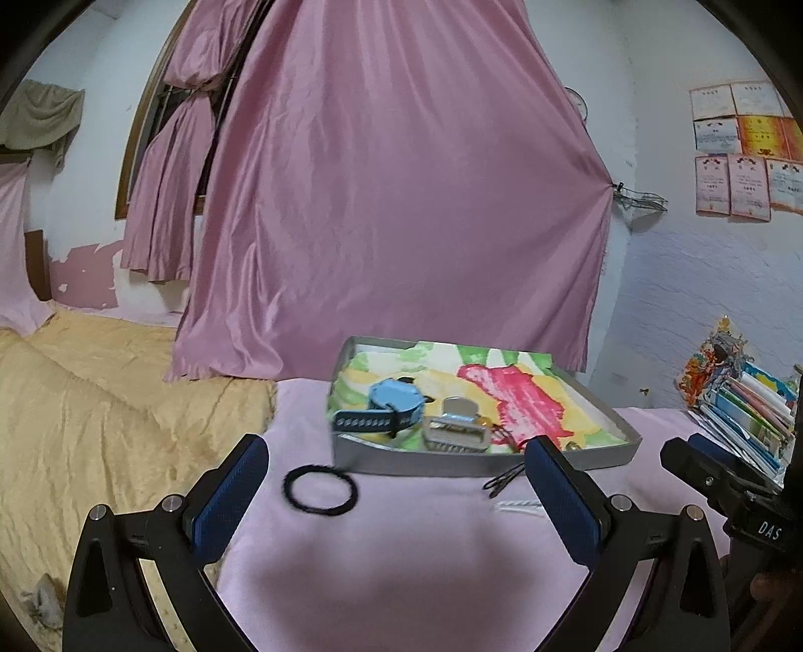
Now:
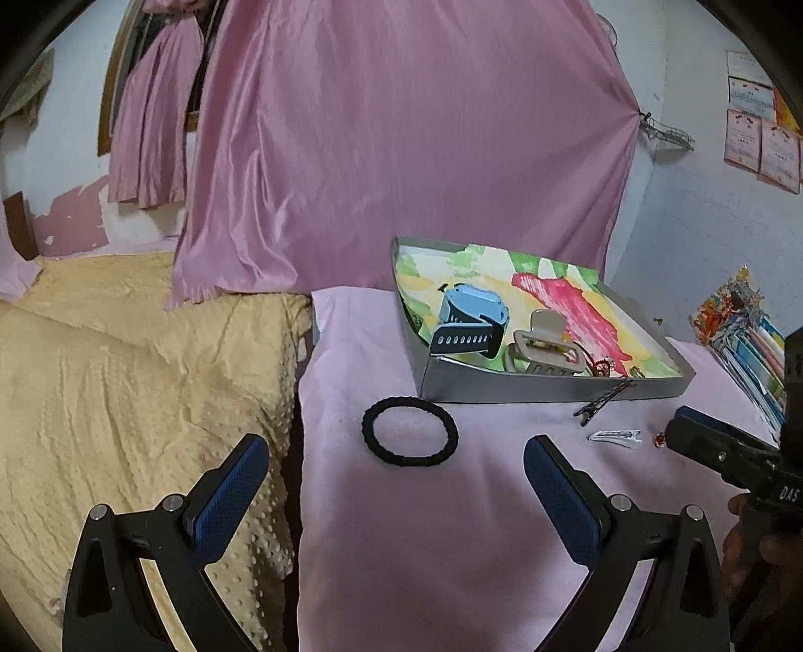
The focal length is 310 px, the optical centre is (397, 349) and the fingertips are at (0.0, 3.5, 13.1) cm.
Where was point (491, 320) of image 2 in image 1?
[393, 407]
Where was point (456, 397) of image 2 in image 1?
[365, 469]
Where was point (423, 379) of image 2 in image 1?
[335, 453]
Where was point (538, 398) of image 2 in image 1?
[445, 473]
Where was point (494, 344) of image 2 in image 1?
[394, 427]
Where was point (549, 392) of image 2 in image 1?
[456, 468]
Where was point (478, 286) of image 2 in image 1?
[420, 378]
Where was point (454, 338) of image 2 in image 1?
[353, 421]
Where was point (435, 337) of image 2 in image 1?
[335, 419]
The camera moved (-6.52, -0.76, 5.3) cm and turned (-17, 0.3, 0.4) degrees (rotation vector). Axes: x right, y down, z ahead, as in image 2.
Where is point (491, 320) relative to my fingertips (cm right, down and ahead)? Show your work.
In image 1: (393, 407)
Lens distortion: small
Without the rotation = (393, 407) rotated by (17, -0.3, -0.4) degrees = (391, 314)
Parallax in x = 391 - 491 = -100 px
Pixels from centre = 391 - 397 = -6 px
Depth = (focal length * move right - pixels from centre * move ahead) / parallax = (310 * (-6.52) - (-6) * 5.3) / (-100) = (-2021.2 - (-31.8)) / (-100) = -1989.4 / (-100) = 19.9 cm
Right of the camera ~ 6.3 cm
Down from the camera ~ -1.9 cm
Offset = (right, down, depth) - fingertips = (6.3, -1.9, 19.9) - (0.0, 3.5, 13.1) = (6.3, -5.4, 6.8) cm
Would closing now pinch that exact spot? no
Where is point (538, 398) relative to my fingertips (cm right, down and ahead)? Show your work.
In image 1: (445, 473)
Lens distortion: too large to triangulate
Estimated depth ~ 20.6 cm
Right of the camera ~ 10.2 cm
Down from the camera ~ 3.6 cm
Offset = (right, down, depth) - fingertips = (10.2, 3.6, 20.6) - (0.0, 3.5, 13.1) = (10.2, 0.1, 7.5) cm
Would closing now pinch that exact spot? no
